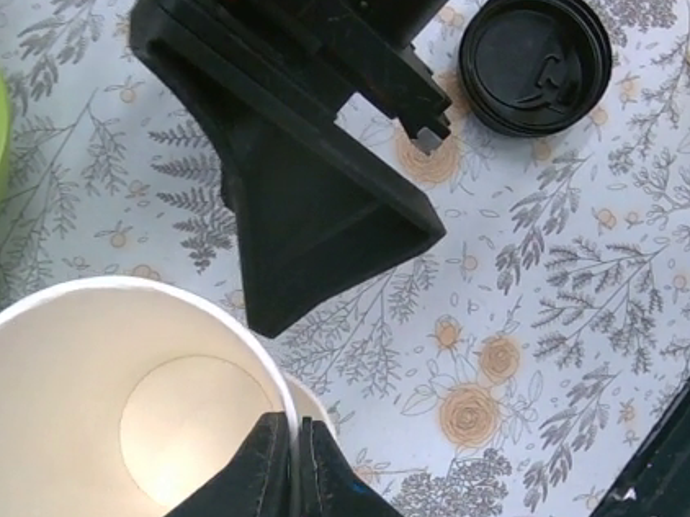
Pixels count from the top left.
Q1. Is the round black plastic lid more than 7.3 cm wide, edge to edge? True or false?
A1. True.

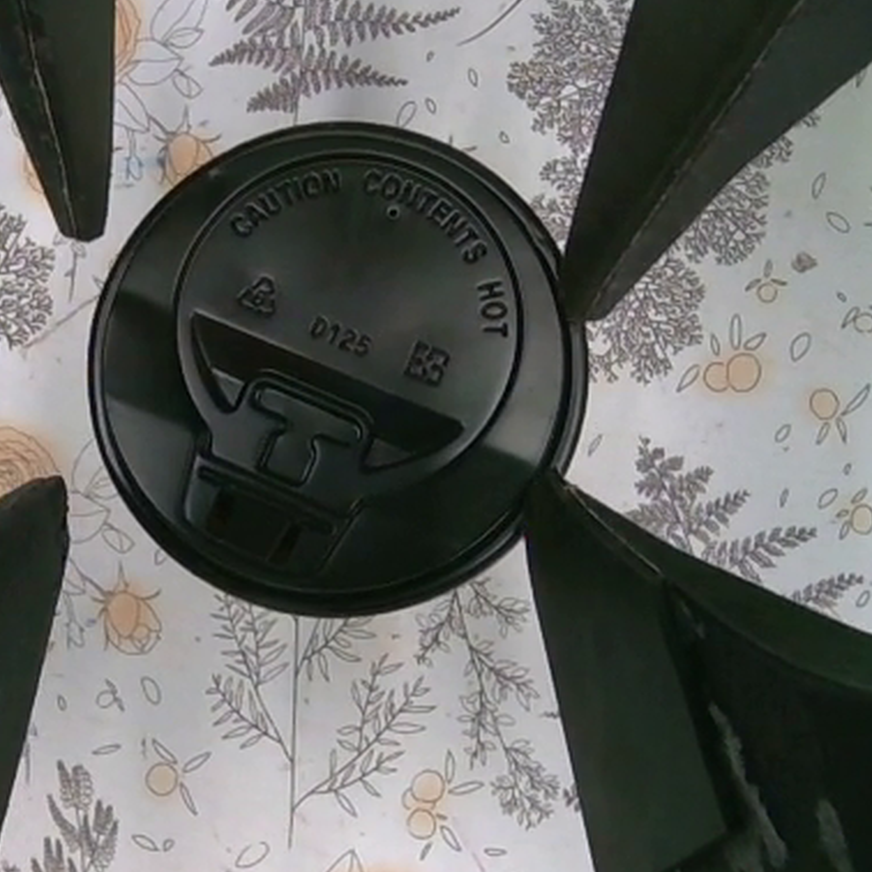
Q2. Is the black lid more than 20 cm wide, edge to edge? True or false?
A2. False.

